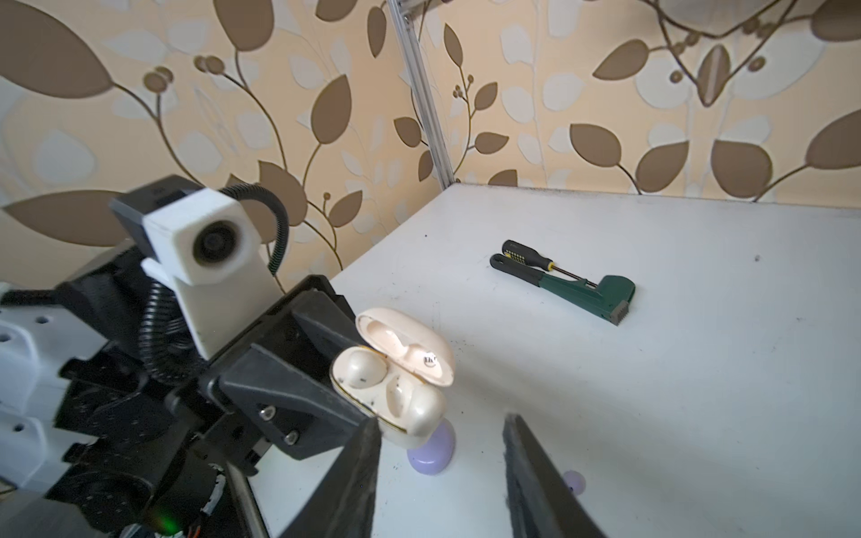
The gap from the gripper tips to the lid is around 5.4 centimeters.
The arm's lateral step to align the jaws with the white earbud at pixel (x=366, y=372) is 3.3 centimeters to the left.
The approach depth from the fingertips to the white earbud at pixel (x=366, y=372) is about 3.7 centimeters.
